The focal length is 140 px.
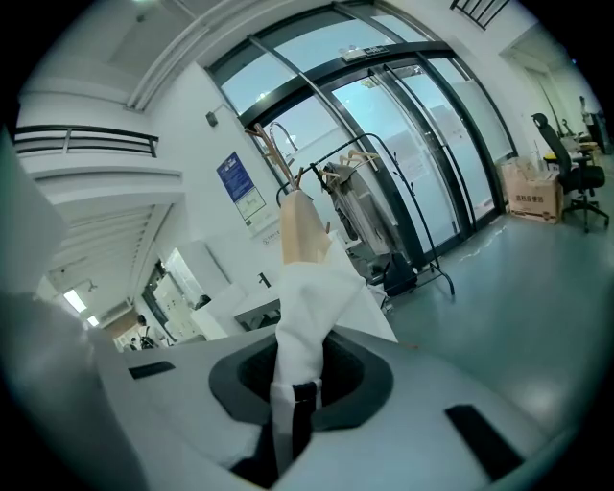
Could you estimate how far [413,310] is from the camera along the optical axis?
1.119 metres

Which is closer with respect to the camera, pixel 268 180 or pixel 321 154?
pixel 268 180

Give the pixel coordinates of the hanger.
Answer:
(302, 230)

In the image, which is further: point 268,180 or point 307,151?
point 307,151

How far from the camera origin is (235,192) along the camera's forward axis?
4.440ft

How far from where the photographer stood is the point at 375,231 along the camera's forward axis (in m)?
1.077

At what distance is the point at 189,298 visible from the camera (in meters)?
1.389

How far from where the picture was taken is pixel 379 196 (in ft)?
4.667

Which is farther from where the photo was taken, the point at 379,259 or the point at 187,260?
the point at 379,259

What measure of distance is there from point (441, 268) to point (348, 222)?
1.228 meters

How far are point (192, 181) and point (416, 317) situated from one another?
282.6cm

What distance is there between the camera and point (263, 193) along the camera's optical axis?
4.289 ft

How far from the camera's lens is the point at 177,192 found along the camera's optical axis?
1.391 meters

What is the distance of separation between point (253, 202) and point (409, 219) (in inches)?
66.31

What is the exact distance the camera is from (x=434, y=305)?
1015 mm

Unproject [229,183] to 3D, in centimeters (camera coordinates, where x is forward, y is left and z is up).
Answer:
(133.7, 80.7, 69.5)

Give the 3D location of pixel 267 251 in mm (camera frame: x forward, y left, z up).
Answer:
(1513, 423, -19)

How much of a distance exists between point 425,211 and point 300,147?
1615 mm

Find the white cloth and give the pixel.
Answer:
(306, 315)
